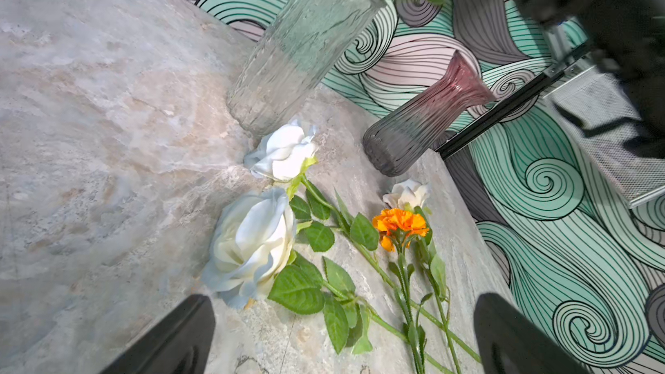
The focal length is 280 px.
1. Is the purple vase at [401, 135] to the right of the white rose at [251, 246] or to the left of it, in the image?
Right.
2. If the gripper picked up the white rose, would it bring it closer to the camera or farther from the camera to place it at the purple vase at [401, 135]?
Farther.
3. To get the smoky ribbed vase at [336, 2] onto the purple vase at [401, 135], is the required image direction down or up?
Down.
4. Please state how far the smoky ribbed vase at [336, 2] has to travel left/right, up/down and forward/back, in directions relative to the camera, to get to the white rose at [251, 246].
5.8 cm to the left; 19.1 cm down; 5.7 cm back.
